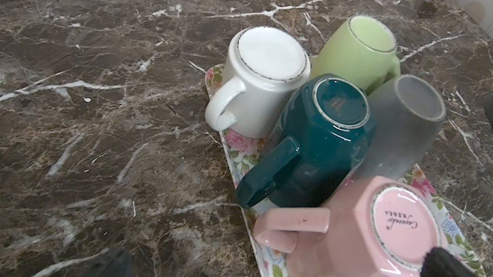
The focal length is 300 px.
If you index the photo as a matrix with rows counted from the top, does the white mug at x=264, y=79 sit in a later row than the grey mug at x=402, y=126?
No

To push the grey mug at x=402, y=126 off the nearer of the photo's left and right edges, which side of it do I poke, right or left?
Left

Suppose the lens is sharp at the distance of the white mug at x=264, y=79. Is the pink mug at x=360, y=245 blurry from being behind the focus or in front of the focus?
In front of the focus

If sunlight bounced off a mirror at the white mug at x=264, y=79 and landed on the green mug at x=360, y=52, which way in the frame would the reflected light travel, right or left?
Right

